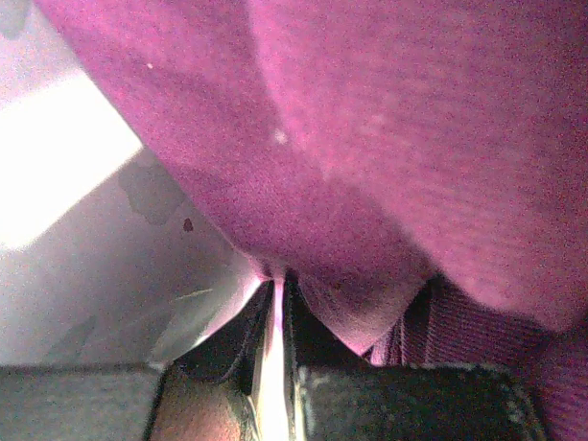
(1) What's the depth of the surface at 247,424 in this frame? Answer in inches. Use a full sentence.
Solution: The depth of the surface at 247,424 is 2.1 in.
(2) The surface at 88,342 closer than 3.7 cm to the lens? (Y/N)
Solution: N.
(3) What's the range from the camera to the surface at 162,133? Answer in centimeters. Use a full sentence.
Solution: From the viewpoint of this photo, the surface at 162,133 is 6.7 cm away.
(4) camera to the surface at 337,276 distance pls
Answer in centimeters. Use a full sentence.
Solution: The range from the camera to the surface at 337,276 is 9.4 cm.
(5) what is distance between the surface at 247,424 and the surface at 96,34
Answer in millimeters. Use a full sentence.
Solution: Measured point to point, the surface at 247,424 and the surface at 96,34 are 57 mm apart.
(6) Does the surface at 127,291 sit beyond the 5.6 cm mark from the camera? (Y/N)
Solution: Y.
